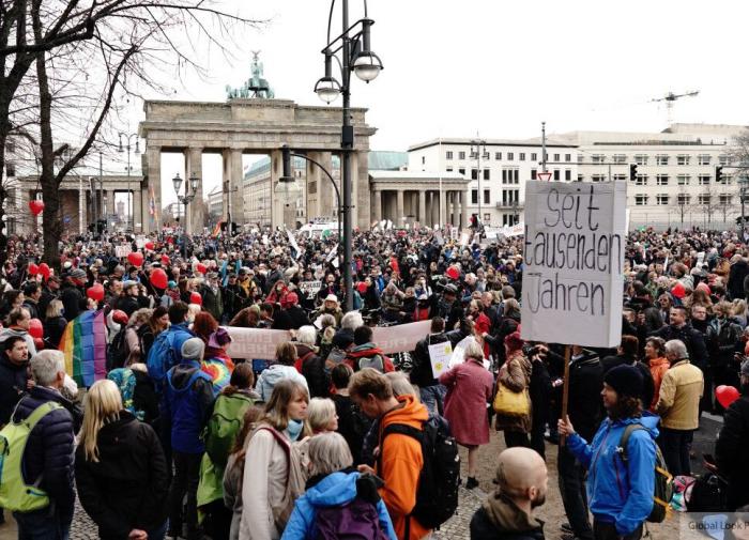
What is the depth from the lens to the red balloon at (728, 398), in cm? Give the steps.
Edges: (715, 395), (739, 395)
Real size parallel to the image plane ~ 22.9 cm
Apparent size = 739 - 715 = 24 px
Focal length ~ 720 px
Depth = focal length * real size / apparent size = 720 * 22.9 / 24 = 687.0 cm
